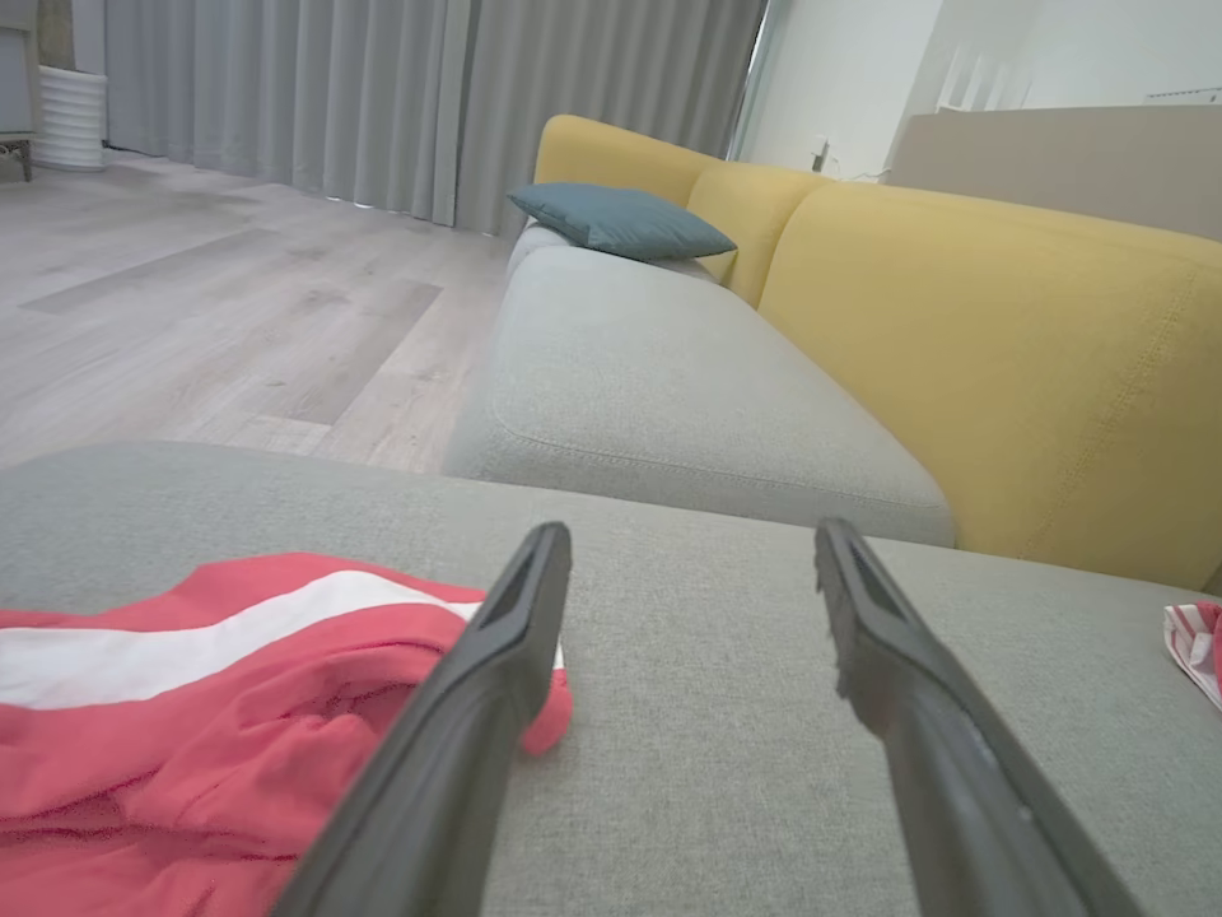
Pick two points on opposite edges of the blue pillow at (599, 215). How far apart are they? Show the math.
Actual size ≈ 64.9 cm
Edge pixels: (510, 194), (735, 248)
Size in the image = √((735 − 510)² + (248 − 194)²) = 231 px
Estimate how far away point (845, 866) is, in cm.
22.0
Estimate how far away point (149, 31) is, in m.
2.718
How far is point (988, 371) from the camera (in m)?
0.766
